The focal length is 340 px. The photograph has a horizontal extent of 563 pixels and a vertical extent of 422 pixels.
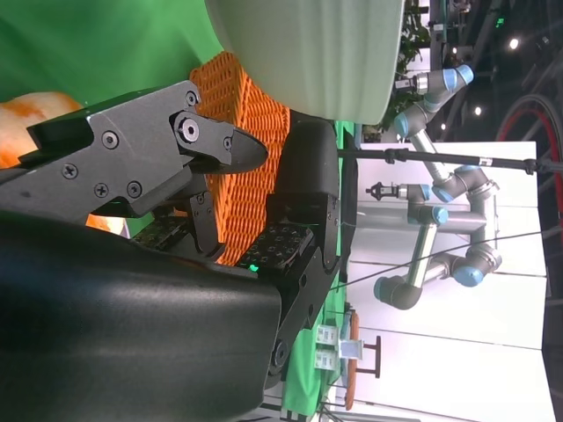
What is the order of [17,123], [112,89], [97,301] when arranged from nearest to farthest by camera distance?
[97,301], [17,123], [112,89]

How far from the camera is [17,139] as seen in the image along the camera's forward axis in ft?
0.504

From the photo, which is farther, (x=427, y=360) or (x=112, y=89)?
(x=427, y=360)

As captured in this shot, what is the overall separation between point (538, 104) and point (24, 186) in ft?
17.475

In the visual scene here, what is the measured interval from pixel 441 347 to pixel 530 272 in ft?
1.897

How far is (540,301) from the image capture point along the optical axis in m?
1.661

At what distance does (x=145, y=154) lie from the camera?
103 millimetres

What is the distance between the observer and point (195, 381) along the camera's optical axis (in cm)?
7.9

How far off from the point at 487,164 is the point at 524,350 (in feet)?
4.284

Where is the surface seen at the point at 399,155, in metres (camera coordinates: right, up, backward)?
(0.304, 0.146, -0.908)

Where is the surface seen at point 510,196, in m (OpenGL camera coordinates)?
(1.186, 0.073, -1.785)

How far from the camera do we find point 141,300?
0.224 feet

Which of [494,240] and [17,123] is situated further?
[494,240]

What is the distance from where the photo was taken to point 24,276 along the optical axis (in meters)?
0.058

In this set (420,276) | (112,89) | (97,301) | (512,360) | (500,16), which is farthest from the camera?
(500,16)

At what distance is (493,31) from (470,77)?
4.606 metres

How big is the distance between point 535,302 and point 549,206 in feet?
9.345

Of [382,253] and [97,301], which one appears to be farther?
[382,253]

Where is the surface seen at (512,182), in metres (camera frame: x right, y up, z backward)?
(1.203, 0.148, -1.798)

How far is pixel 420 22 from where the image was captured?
3.918 metres

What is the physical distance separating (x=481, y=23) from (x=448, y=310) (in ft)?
15.440

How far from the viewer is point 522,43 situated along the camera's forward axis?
174.91 inches

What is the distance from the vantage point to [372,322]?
1.839 m
